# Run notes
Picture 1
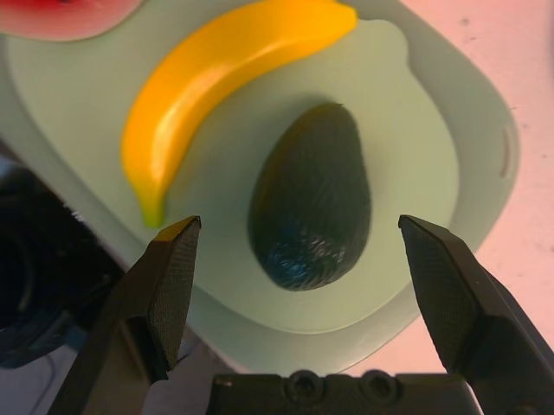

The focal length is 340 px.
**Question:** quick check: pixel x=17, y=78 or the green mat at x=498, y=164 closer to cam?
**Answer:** green mat at x=498, y=164

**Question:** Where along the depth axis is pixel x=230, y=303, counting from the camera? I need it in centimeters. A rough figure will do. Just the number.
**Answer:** 20

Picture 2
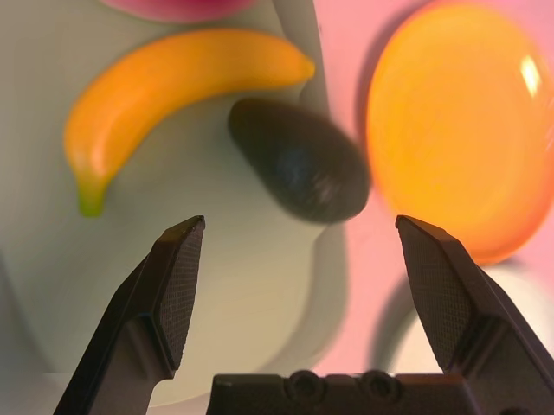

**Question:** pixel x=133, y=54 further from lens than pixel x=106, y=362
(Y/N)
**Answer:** Y

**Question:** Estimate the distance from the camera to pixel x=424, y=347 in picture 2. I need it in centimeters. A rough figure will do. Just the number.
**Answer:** 26

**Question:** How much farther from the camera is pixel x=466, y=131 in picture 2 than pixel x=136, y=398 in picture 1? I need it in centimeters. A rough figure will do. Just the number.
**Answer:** 19

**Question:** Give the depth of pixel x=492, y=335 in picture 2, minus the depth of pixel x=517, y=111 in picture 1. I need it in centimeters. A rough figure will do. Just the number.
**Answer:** -11

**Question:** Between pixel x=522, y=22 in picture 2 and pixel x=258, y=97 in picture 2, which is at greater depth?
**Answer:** pixel x=522, y=22 in picture 2

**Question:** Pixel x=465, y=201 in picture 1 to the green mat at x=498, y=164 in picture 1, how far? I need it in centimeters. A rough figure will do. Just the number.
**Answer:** 3

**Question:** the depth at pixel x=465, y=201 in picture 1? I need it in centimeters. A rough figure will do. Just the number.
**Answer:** 19

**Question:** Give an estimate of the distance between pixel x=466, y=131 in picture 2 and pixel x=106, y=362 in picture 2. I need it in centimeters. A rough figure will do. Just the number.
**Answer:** 29

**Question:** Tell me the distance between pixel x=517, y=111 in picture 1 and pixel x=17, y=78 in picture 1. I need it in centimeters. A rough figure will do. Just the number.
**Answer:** 31

